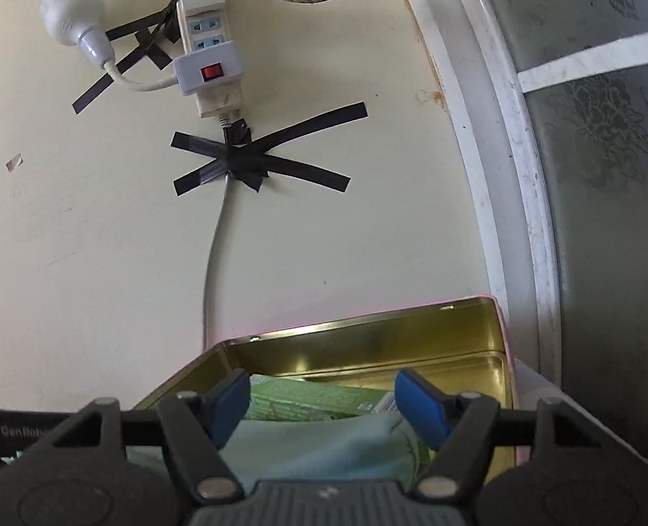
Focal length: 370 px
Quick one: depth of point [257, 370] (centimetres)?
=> Estimated at 39 cm.
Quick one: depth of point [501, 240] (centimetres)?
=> Estimated at 40 cm.
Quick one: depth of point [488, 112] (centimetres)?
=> Estimated at 36 cm.
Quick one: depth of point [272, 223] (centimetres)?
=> Estimated at 41 cm.
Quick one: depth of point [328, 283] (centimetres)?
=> Estimated at 43 cm.
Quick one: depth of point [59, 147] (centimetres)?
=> Estimated at 36 cm.
